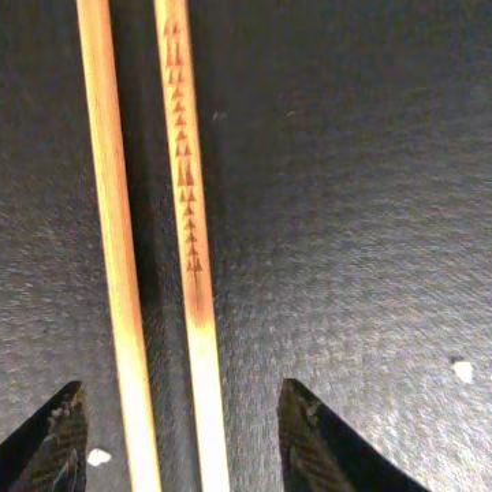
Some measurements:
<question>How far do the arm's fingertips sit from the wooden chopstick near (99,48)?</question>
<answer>From the end effector fingertips to the wooden chopstick near (99,48) it is 91 millimetres.</answer>
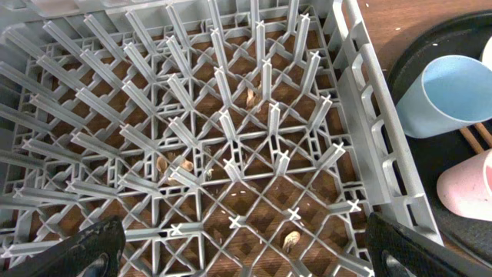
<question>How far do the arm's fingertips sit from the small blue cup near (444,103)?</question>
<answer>From the end effector fingertips to the small blue cup near (444,103) it is 324 millimetres.</answer>
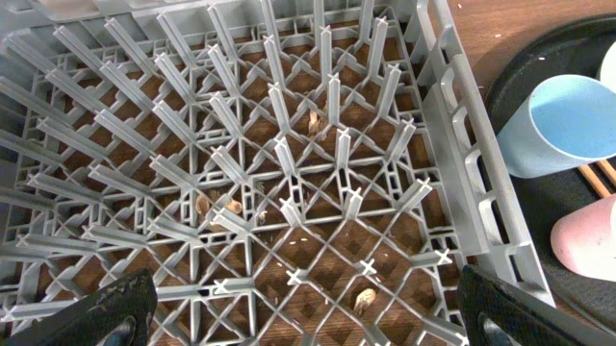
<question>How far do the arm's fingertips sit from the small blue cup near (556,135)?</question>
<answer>From the end effector fingertips to the small blue cup near (556,135) it is 324 millimetres.</answer>
